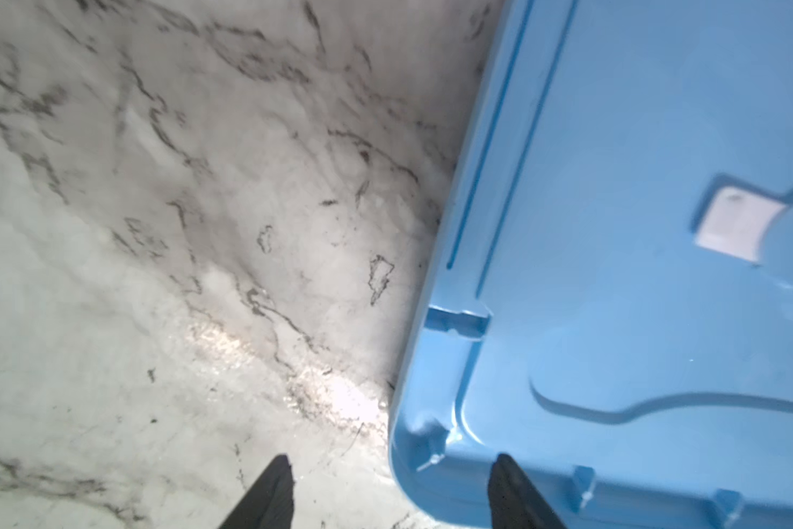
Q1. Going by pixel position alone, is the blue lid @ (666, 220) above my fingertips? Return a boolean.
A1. true

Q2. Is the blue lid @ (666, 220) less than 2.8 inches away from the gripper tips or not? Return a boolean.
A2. false

